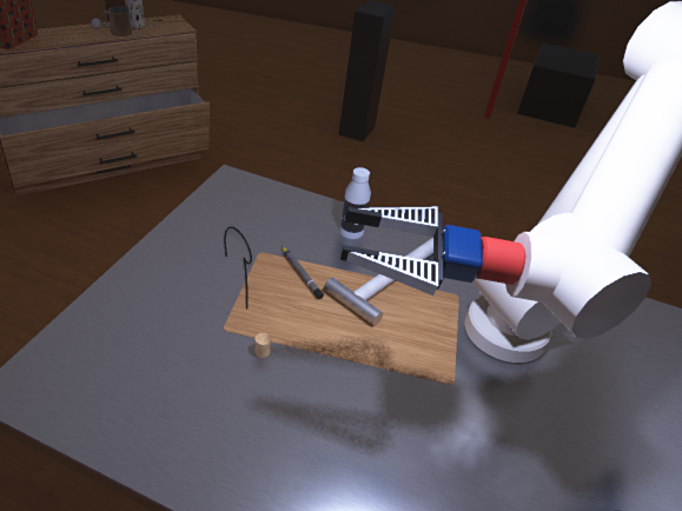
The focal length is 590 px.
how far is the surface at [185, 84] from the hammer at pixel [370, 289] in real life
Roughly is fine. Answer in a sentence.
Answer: That's roughly 1806 mm.
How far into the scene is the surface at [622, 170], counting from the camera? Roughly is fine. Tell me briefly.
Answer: 703 mm or so.
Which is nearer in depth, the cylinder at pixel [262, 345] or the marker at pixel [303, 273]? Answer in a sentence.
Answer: That would be the cylinder.
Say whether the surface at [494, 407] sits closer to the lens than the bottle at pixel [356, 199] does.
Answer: yes
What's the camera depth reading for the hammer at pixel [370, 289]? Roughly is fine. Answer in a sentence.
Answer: I'd estimate 1016 mm.
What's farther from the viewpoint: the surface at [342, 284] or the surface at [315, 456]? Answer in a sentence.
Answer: The surface at [342, 284], it's more distant.
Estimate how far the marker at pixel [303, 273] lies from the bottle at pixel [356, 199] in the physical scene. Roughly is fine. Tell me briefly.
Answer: Roughly 174 mm in a straight line.
